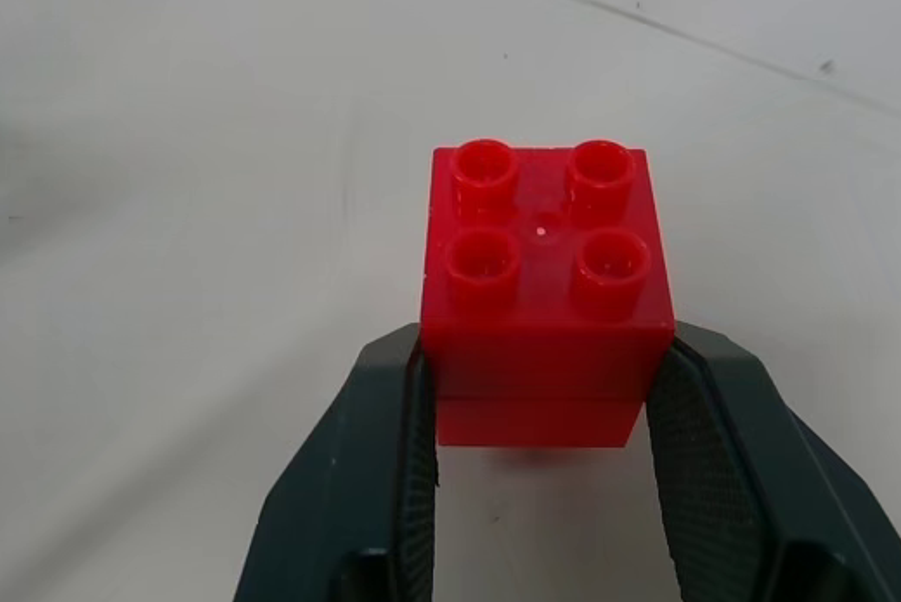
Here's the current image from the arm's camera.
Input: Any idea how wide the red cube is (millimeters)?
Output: 30 mm
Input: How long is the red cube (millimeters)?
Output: 42 mm
